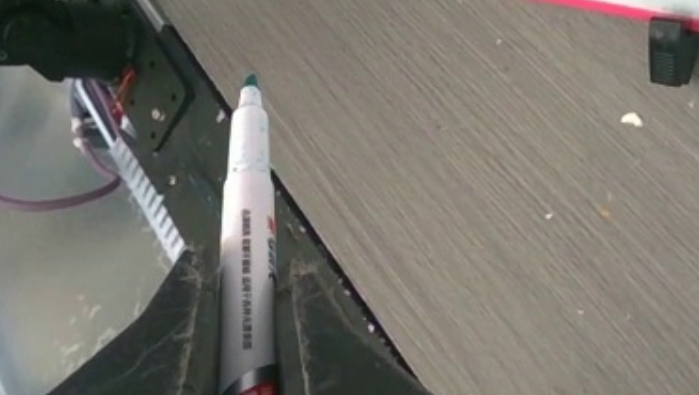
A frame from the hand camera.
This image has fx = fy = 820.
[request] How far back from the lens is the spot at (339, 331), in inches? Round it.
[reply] about 4 inches
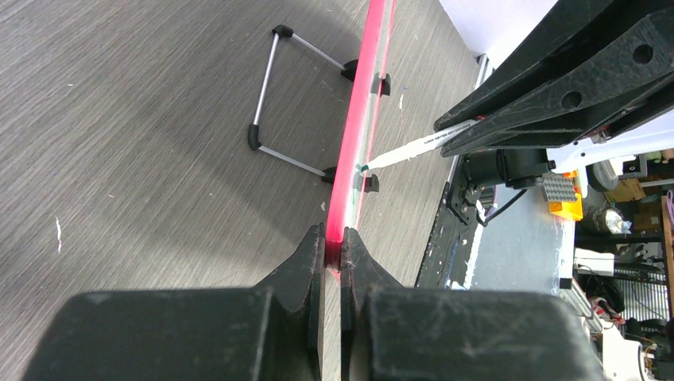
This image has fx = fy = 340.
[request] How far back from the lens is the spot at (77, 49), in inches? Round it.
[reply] about 10 inches
